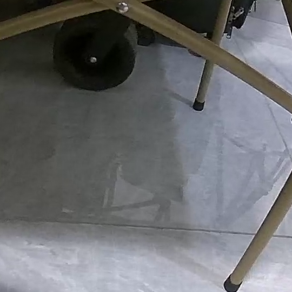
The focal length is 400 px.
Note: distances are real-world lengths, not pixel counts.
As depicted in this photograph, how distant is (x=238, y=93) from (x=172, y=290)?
56.0 centimetres

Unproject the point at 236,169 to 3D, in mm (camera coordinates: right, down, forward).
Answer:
(171, 41, 750)

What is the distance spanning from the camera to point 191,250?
597 millimetres

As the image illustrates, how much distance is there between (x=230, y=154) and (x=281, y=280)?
27.7 centimetres

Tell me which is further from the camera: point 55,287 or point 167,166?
point 167,166

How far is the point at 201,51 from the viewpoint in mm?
302

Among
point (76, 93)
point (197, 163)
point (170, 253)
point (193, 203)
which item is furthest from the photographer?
point (76, 93)

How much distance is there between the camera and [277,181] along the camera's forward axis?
2.464 feet

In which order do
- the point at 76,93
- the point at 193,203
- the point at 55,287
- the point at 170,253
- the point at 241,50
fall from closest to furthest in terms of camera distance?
the point at 55,287 < the point at 170,253 < the point at 193,203 < the point at 76,93 < the point at 241,50

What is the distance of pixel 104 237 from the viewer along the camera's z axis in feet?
1.925

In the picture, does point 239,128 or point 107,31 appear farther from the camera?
point 239,128

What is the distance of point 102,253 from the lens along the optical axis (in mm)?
564

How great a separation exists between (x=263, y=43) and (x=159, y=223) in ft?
2.696

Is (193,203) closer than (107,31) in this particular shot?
Yes

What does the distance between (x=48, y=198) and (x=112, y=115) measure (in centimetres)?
24.6

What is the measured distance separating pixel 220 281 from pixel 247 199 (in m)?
0.184

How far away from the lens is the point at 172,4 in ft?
2.948

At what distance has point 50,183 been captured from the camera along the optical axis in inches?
25.44

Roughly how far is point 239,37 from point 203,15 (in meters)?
0.283

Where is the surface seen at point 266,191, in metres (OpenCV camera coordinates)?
(0.224, 0.077, 0.724)

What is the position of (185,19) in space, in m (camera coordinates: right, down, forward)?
(0.102, -0.317, 0.963)

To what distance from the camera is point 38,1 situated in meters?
1.119

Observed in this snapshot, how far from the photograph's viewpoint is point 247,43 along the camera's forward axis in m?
1.183
